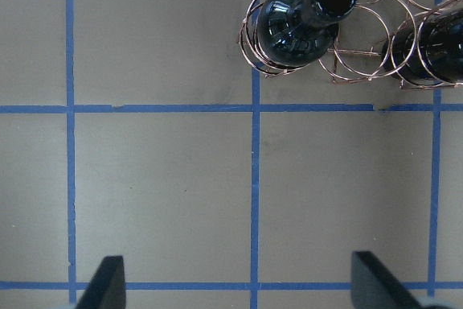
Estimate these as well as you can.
Figure out the distance from the fingertips to the bottle seen at (299, 18).
A: 0.057 m
B: 0.196 m
C: 0.106 m
D: 0.364 m
Answer: B
